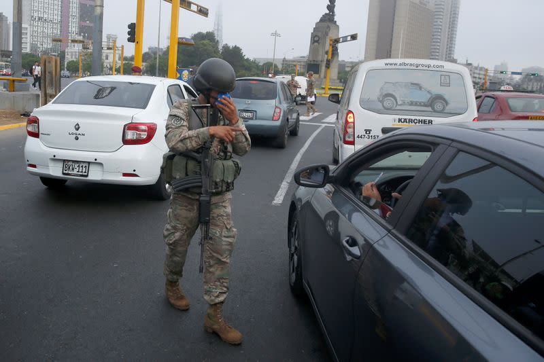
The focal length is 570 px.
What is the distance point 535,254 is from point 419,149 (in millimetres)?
1022

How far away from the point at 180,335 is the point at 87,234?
2.45 metres

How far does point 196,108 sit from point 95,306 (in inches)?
62.9

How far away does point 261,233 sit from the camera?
239 inches

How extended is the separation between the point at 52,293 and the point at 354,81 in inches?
207

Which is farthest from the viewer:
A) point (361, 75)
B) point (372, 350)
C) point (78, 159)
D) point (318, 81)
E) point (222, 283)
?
point (318, 81)

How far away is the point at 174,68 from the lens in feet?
80.5

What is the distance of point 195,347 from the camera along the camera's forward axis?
3479mm

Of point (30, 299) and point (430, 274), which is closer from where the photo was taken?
point (430, 274)

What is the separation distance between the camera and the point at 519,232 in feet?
6.15

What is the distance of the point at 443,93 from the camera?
7660mm

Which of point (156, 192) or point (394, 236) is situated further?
point (156, 192)

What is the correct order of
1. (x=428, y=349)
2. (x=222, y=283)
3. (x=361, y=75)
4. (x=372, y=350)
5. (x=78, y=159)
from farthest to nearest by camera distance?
(x=361, y=75) → (x=78, y=159) → (x=222, y=283) → (x=372, y=350) → (x=428, y=349)

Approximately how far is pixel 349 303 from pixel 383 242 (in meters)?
0.38

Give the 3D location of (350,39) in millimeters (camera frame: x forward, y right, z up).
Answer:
(52844, 7330, 13200)

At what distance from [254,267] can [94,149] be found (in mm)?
2681

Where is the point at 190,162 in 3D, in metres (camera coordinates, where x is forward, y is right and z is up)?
(3.65, -0.52, 0.12)

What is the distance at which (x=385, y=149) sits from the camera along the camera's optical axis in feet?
10.1

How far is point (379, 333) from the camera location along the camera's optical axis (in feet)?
7.30

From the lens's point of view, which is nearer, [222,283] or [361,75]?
[222,283]

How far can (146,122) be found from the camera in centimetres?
659

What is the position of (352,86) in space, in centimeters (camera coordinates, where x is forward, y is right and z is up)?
(805, 115, 134)

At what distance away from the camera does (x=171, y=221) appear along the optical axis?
3.76m
